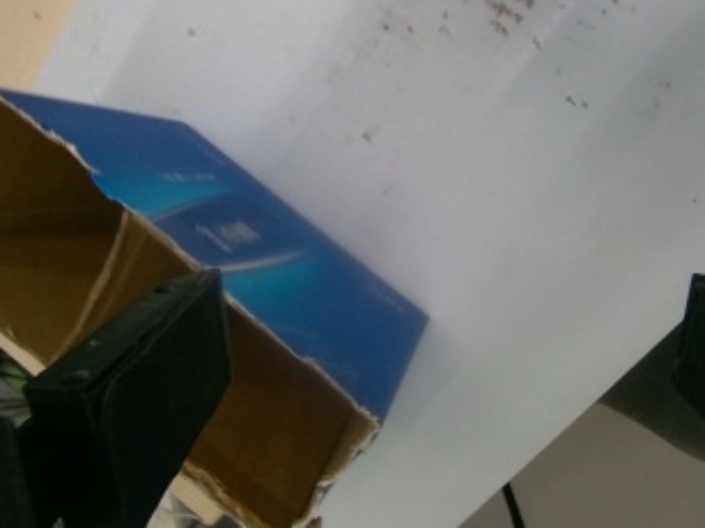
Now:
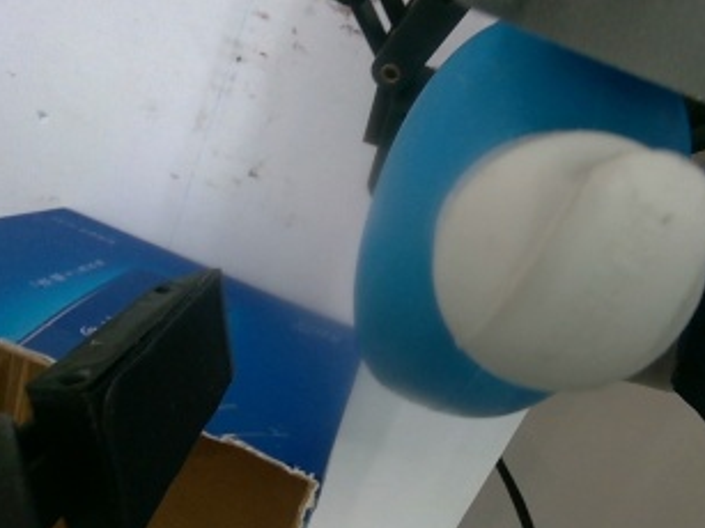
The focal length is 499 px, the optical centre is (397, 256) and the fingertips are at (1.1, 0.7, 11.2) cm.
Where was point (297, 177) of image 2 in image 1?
[406, 151]
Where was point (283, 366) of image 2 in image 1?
[356, 316]
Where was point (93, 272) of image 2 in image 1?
[206, 182]
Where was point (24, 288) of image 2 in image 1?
[154, 176]
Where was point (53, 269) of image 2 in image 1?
[176, 169]
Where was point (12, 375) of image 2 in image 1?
[129, 245]
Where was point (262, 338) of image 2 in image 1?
[340, 285]
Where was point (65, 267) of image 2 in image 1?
[185, 171]
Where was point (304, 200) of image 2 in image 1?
[406, 174]
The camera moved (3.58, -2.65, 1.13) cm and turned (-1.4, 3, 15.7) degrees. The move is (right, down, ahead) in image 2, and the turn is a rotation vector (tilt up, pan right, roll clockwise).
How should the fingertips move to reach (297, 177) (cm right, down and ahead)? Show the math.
Same point in image 1: (406, 151)
Lens distortion: small
Corrected for the turn = (406, 151) rotated by (1.4, -3, -15.7) degrees = (350, 143)
Parallax in x = 350 - 297 = 53 px
Pixels from centre = 350 - 397 = -47 px
Depth = (focal length * move right - pixels from centre * move ahead) / parallax = (499 * 3.58 - (-47) * 1.13) / 53 = (1786.42 - (-53.11)) / 53 = 1839.53 / 53 = 34.7 cm
Right of the camera = (x - centre x) * depth / focal length = (297 - 397) * 34.7 / 499 = -7.0 cm
Down from the camera = (y - centre y) * depth / focal length = (177 - 256) * 34.7 / 499 = -5.5 cm
Offset = (right, down, depth) - fingertips = (-7.0, -5.5, 34.7) - (1.1, 0.7, 11.2) = (-8.1, -6.2, 23.5) cm
Would the fingertips close on that exact spot? no
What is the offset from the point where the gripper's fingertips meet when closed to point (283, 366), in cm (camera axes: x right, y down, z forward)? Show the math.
Same point in image 1: (356, 316)
Lens distortion: small
Corrected for the turn = (356, 316) rotated by (1.4, -3, -15.7) degrees = (346, 316)
Parallax in x = 346 - 283 = 63 px
Pixels from centre = 346 - 397 = -51 px
Depth = (focal length * move right - pixels from centre * move ahead) / parallax = (499 * 3.58 - (-51) * 1.13) / 63 = (1786.42 - (-57.63)) / 63 = 1844.05 / 63 = 29.3 cm
Right of the camera = (x - centre x) * depth / focal length = (283 - 397) * 29.3 / 499 = -6.7 cm
Down from the camera = (y - centre y) * depth / focal length = (366 - 256) * 29.3 / 499 = 6.5 cm
Offset = (right, down, depth) - fingertips = (-6.7, 6.5, 29.3) - (1.1, 0.7, 11.2) = (-7.8, 5.8, 18.1) cm
Would the fingertips close on that exact spot? no
